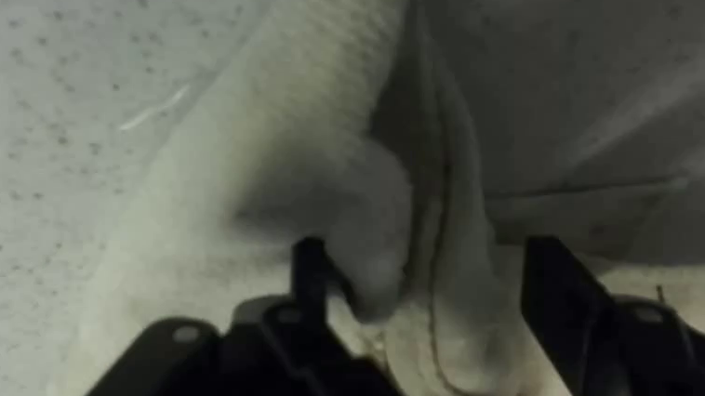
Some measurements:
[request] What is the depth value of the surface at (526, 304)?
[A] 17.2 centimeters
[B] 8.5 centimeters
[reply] A
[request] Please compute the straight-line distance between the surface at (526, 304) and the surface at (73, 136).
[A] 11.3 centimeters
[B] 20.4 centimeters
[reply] A
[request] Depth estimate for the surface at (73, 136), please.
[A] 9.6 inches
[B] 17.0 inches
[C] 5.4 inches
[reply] C
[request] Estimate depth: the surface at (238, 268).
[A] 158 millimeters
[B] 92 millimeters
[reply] A
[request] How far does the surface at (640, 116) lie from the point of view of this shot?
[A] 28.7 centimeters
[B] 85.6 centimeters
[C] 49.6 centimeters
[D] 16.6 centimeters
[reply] D
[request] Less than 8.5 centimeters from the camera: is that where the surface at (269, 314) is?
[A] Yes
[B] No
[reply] B
